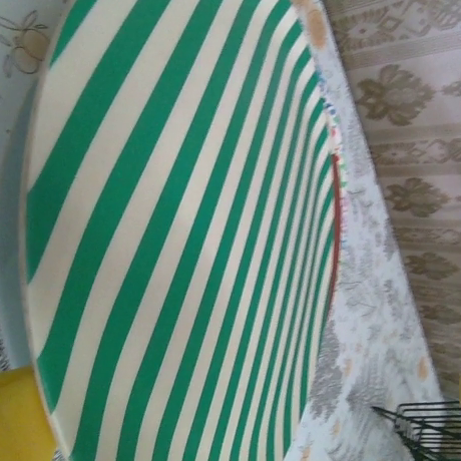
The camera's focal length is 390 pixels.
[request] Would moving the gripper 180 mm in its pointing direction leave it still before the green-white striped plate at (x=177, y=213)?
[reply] No.
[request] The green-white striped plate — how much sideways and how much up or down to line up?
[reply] 33 mm left, 11 mm up.
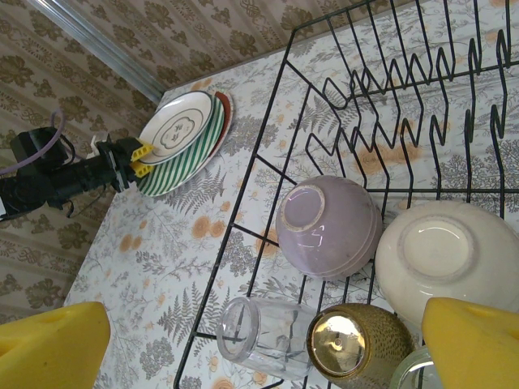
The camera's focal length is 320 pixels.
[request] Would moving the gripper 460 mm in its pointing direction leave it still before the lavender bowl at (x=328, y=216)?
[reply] No.
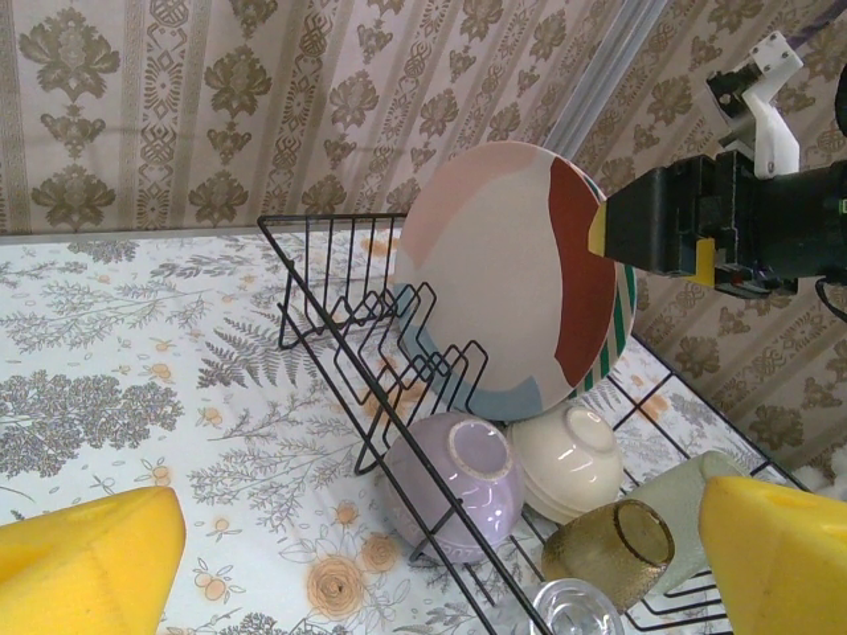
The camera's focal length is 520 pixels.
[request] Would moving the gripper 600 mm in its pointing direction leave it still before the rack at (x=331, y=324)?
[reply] No.
